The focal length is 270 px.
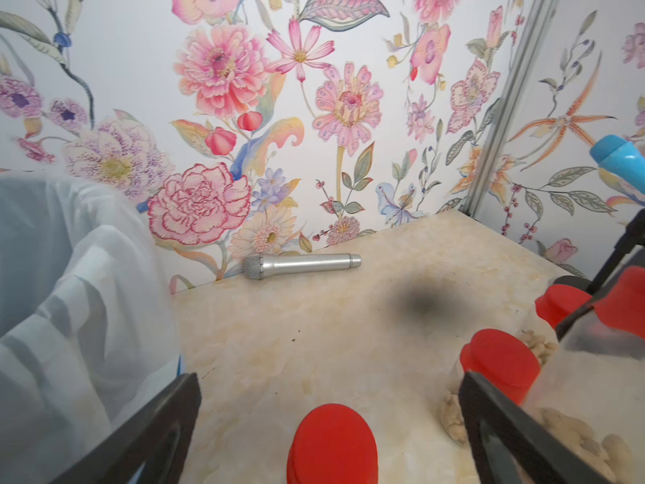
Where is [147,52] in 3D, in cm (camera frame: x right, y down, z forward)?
(-21.1, -21.5, 32.9)

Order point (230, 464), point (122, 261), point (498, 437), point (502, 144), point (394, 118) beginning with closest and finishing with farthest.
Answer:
point (498, 437), point (122, 261), point (230, 464), point (394, 118), point (502, 144)

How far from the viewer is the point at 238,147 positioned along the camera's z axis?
1.418 ft

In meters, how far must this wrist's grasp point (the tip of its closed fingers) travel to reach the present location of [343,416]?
0.156

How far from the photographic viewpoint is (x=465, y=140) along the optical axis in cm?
69.5

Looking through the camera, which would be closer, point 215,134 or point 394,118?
point 215,134

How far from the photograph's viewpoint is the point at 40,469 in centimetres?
13.5

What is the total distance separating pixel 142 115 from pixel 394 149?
0.458 metres

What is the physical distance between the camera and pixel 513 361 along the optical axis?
10.50 inches

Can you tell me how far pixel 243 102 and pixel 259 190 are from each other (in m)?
0.136

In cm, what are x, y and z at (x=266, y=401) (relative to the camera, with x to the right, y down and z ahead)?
(-7.2, 19.3, 35.8)

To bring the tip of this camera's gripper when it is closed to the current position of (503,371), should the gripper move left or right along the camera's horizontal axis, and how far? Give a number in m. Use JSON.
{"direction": "right", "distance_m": 0.172}

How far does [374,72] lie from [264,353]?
0.484 metres

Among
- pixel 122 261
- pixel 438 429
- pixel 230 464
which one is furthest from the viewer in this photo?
pixel 438 429

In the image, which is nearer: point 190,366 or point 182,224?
point 190,366

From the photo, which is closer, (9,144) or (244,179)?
(9,144)

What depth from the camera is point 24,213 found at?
218 mm

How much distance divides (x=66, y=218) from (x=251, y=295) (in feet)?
1.047

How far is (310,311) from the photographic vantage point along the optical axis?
47.6 centimetres

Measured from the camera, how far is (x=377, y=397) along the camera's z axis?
367mm

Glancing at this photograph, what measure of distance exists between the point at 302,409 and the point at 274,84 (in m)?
0.433

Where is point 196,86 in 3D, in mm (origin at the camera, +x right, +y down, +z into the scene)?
(-170, -197, 368)

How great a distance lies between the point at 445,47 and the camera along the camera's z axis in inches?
21.00

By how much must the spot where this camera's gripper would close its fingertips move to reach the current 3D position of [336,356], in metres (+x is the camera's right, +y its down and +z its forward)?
(0.018, 0.113, 0.315)

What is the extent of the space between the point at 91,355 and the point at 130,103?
0.313m

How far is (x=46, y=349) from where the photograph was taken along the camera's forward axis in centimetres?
11.9

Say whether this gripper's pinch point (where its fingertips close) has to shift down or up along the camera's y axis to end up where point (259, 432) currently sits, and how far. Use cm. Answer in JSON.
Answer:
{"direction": "down", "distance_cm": 16.4}
